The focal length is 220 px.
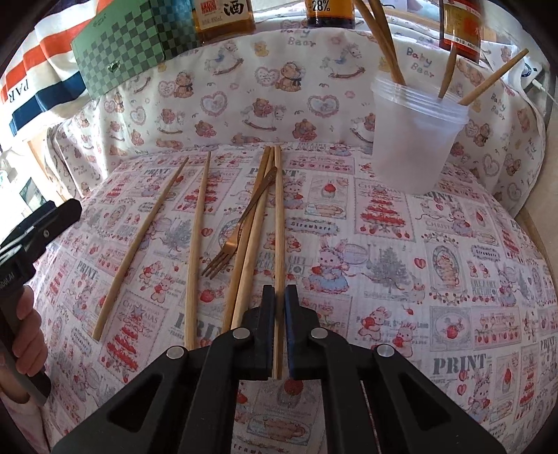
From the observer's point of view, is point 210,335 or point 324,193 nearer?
point 210,335

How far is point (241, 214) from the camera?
0.611 ft

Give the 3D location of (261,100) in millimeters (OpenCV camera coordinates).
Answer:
(-21, -159, 215)

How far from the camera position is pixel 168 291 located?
0.475ft

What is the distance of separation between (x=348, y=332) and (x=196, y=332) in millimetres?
97

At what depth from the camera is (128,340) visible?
0.12m

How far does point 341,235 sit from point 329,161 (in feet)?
0.34

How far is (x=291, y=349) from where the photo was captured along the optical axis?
7.3 centimetres

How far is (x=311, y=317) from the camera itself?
0.304ft

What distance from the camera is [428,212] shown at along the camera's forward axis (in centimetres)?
16.7

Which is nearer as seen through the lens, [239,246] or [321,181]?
[239,246]

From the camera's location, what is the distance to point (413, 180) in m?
0.17

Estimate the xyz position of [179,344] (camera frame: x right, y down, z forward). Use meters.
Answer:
(-0.067, 0.073, 0.119)

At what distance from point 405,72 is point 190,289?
287 millimetres

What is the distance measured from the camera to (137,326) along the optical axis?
12.7 centimetres

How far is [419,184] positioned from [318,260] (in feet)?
0.43

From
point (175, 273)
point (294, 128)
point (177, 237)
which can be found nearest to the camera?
point (175, 273)

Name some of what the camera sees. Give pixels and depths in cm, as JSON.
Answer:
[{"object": "translucent plastic cup", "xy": [417, 139], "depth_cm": 13.8}, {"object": "bronze fork", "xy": [232, 241], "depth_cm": 16.6}]
